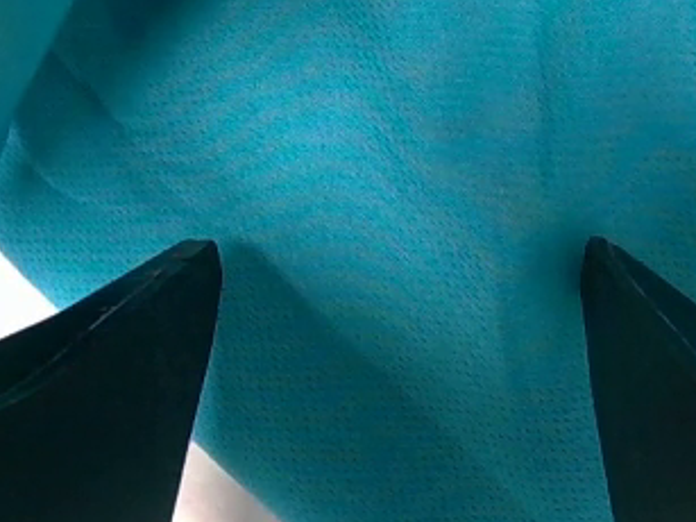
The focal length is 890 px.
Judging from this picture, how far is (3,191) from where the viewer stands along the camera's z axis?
0.17m

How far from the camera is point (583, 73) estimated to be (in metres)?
0.13

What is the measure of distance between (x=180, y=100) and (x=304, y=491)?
7.1 centimetres

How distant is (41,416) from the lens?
0.295 feet

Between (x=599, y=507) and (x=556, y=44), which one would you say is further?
(x=599, y=507)

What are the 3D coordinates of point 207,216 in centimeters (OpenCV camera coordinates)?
(-2.4, -0.8, 15.6)

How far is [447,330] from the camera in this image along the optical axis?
0.15 m

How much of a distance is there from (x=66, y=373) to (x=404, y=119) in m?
0.07

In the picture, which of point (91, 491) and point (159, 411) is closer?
point (91, 491)

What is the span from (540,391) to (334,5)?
2.79 inches

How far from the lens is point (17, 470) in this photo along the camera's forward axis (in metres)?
0.09

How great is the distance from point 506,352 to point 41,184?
0.09 metres

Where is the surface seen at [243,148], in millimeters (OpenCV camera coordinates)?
(-17, -19, 151)

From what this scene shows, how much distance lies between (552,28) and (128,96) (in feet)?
0.24

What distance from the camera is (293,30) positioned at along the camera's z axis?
0.468 ft

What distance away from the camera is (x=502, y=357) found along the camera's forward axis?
0.14 m

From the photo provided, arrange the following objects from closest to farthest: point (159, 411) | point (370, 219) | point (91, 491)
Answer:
point (91, 491) < point (159, 411) < point (370, 219)

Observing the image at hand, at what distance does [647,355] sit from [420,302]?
0.05 meters

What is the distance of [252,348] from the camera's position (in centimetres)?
15.7

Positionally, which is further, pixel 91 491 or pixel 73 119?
pixel 73 119

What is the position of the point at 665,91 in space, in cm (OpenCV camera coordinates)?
(4.8, -2.5, 12.8)

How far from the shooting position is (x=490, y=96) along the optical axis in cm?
13.6

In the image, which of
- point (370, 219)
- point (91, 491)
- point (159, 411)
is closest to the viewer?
point (91, 491)
